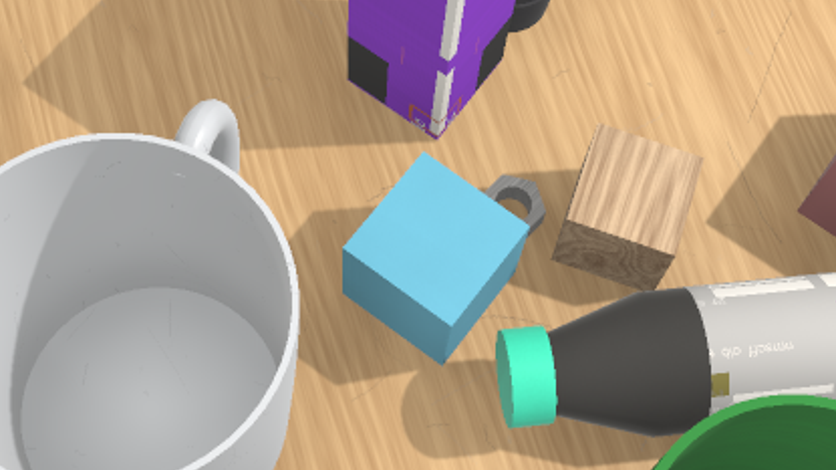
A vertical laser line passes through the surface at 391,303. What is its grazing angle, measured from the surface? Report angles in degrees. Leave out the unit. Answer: 0
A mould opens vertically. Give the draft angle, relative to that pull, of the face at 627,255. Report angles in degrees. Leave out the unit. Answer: 0
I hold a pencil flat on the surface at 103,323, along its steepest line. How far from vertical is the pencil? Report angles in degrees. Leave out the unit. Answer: 90
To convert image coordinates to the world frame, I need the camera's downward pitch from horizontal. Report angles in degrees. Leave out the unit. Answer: 68
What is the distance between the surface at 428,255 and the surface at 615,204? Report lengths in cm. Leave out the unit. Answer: 6.2
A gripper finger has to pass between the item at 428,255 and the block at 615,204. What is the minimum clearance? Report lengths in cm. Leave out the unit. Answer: 1.3
